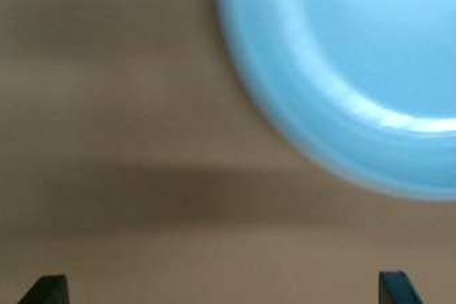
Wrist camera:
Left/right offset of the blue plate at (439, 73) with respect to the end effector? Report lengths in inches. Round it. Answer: Right 4 inches.
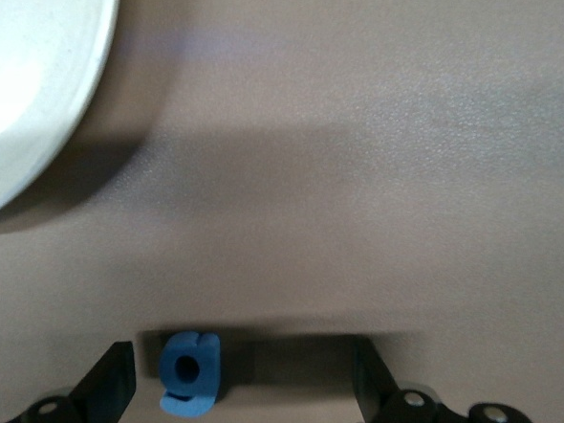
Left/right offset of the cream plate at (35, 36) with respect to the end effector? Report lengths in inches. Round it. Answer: Left 3 inches.
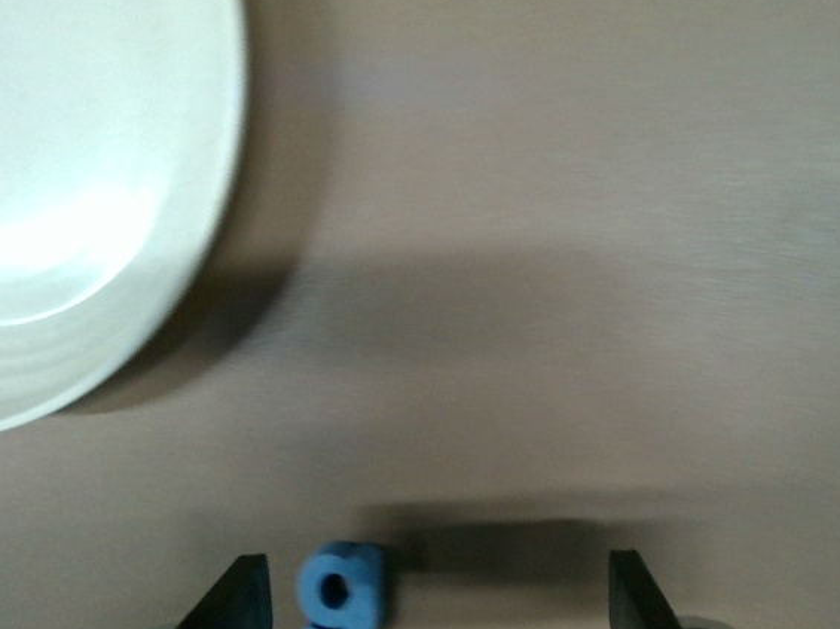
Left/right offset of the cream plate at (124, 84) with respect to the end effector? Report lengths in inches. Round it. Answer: Left 3 inches.
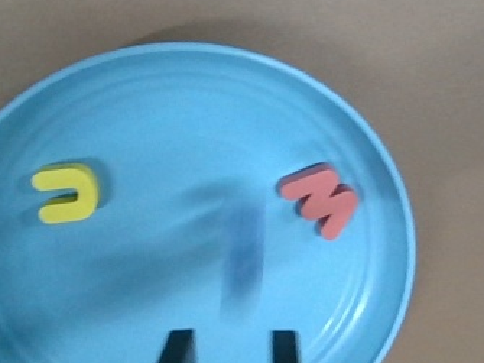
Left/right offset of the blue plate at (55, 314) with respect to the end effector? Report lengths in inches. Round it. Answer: Left 3 inches.
